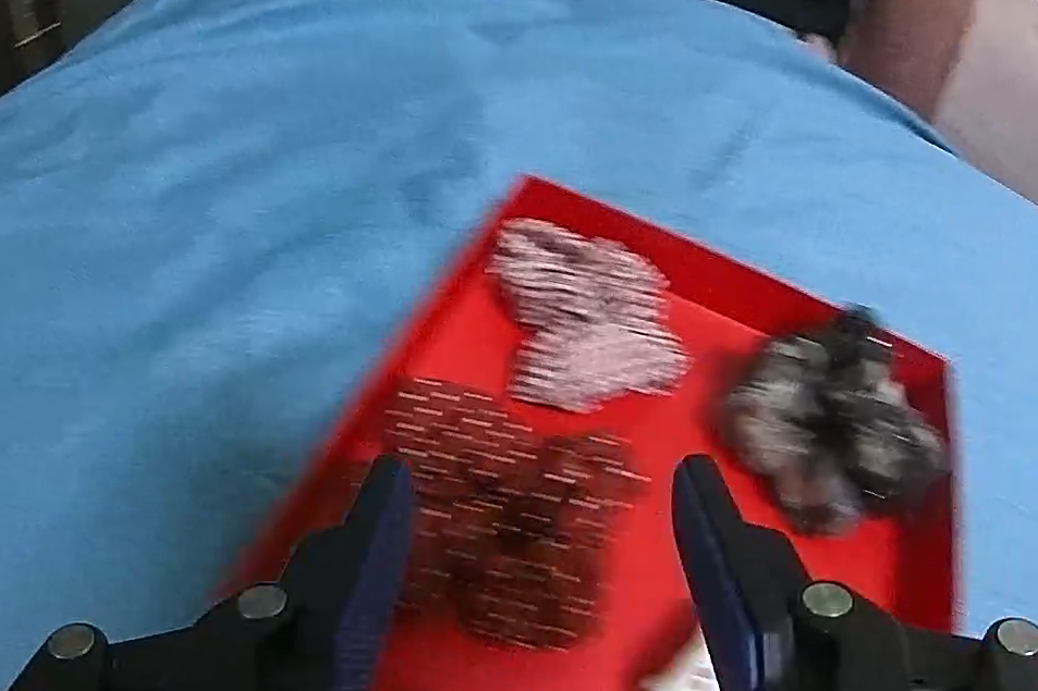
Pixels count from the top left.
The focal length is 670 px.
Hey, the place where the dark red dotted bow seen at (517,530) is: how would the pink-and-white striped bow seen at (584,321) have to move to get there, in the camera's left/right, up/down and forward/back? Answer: left 2.3 cm, down 6.1 cm, back 6.6 cm
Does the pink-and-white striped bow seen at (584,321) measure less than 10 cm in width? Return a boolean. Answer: true
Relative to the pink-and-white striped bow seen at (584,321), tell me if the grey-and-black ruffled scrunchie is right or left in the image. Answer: right
